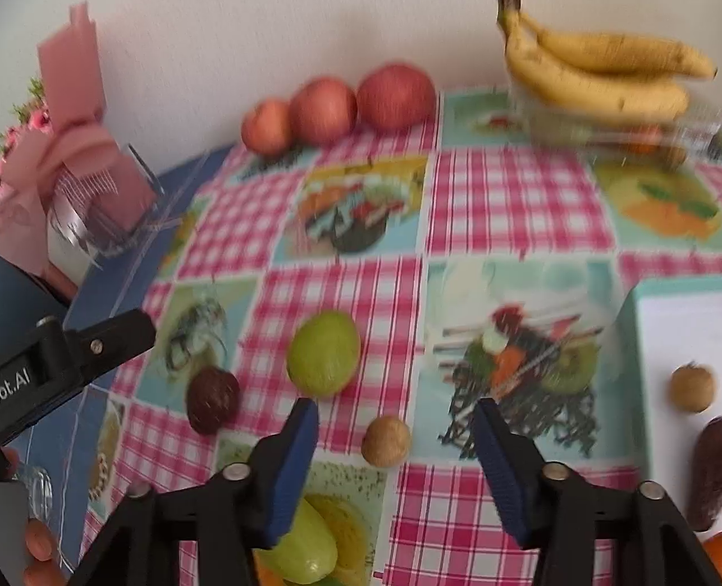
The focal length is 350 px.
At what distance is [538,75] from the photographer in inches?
7.10

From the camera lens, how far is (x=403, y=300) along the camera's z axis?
0.204 m

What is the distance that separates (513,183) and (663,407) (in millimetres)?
178

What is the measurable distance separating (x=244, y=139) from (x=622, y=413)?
42.9 cm

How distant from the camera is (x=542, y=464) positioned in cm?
7.2

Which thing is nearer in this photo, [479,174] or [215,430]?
[215,430]

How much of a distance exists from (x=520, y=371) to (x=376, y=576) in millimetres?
128

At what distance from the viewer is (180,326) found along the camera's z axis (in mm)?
271

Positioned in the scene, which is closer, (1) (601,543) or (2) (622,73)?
(1) (601,543)

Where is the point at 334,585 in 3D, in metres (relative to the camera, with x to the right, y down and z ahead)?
(-0.018, 0.146, 0.127)

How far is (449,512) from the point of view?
0.133 metres

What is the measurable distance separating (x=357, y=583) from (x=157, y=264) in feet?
1.189

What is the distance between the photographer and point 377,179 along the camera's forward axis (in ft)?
0.902

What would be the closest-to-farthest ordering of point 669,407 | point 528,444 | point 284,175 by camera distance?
point 528,444, point 669,407, point 284,175

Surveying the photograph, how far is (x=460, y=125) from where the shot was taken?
29.5 centimetres

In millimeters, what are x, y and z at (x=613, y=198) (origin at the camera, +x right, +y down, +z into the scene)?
(172, -70, 186)

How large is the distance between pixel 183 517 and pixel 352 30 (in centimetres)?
42.7

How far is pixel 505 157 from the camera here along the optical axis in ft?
0.809

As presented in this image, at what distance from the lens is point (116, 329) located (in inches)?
4.27

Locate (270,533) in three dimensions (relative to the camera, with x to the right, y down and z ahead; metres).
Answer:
(-0.022, 0.053, 0.062)

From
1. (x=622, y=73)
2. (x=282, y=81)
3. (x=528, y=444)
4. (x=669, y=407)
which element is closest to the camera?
(x=528, y=444)

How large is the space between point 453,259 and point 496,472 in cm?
14.3

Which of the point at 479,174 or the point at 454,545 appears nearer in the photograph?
the point at 454,545
